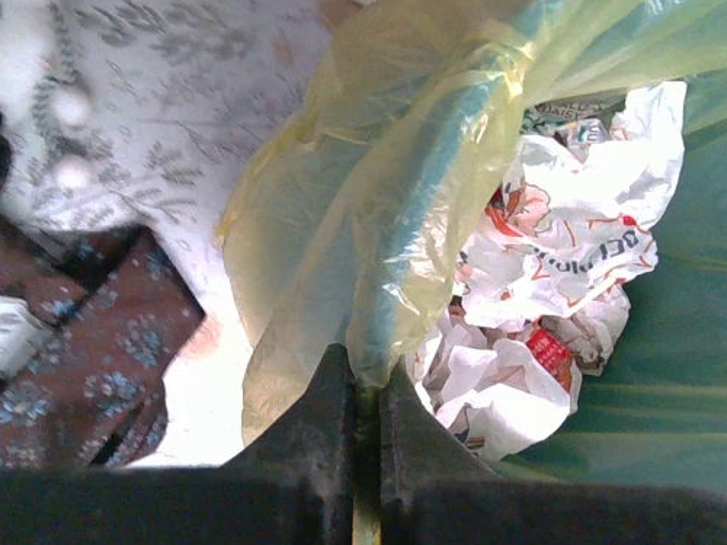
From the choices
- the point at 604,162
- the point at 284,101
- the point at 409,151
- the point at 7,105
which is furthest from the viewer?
the point at 284,101

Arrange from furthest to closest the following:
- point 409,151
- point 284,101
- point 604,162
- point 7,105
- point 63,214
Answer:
1. point 284,101
2. point 63,214
3. point 7,105
4. point 604,162
5. point 409,151

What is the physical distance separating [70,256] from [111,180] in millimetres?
52

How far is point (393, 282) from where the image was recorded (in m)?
0.12

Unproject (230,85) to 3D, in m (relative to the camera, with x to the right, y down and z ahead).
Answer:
(-0.087, -0.123, 0.380)

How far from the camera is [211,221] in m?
0.38

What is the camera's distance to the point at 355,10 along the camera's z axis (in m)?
0.41

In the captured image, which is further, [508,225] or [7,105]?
[7,105]

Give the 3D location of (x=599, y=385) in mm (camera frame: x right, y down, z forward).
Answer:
(130, 62, 304)

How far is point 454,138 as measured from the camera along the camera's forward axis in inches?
4.75

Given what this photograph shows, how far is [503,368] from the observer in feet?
0.88

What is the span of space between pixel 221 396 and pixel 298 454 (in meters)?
0.34

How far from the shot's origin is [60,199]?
0.34 metres

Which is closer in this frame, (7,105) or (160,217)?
(7,105)

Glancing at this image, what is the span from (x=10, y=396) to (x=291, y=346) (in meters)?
0.24

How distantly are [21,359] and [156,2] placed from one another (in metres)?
0.23

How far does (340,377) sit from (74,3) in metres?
0.32

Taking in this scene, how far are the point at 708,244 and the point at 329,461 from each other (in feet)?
0.93

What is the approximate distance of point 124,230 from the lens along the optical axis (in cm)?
35.3

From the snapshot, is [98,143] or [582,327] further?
[98,143]

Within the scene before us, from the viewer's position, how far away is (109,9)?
0.34 meters

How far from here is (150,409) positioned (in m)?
0.35

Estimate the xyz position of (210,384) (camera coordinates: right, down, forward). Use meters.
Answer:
(-0.107, 0.078, 0.392)
